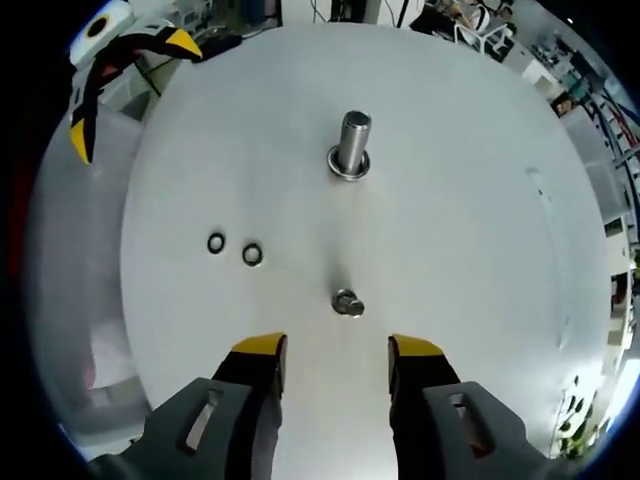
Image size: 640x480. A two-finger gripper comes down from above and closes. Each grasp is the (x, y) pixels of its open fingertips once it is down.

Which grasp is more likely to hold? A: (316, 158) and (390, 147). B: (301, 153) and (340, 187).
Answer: A

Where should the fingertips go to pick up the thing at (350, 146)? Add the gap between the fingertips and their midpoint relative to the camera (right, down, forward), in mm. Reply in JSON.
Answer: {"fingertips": [[334, 131], [372, 161]], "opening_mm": 40, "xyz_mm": [19, -75, 149]}

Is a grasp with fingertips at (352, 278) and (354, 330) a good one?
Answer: Yes

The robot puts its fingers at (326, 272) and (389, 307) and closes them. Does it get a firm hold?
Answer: No

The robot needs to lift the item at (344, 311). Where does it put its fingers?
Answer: [[315, 301], [382, 308]]

